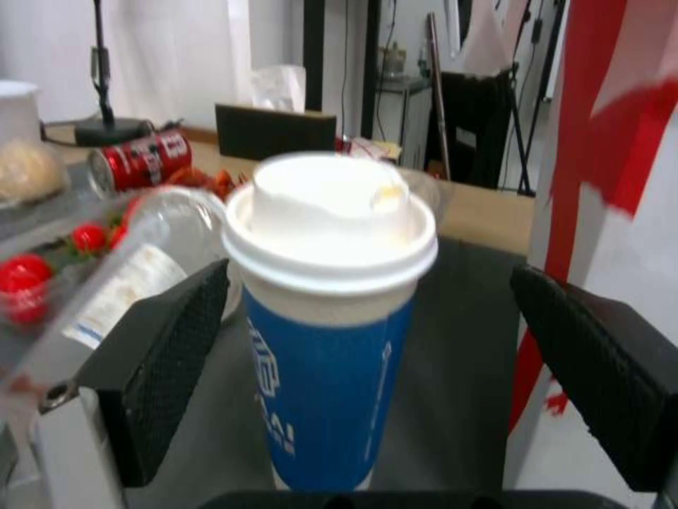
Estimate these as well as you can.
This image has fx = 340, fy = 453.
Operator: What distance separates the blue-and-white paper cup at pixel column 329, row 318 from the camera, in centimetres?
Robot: 11.8cm.
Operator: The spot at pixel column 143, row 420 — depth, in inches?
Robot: 2.8in.
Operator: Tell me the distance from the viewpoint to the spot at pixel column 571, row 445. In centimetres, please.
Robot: 13.9cm.
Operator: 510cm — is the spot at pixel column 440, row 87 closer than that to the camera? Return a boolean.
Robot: True
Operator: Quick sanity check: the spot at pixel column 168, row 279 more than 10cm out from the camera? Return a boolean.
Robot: True
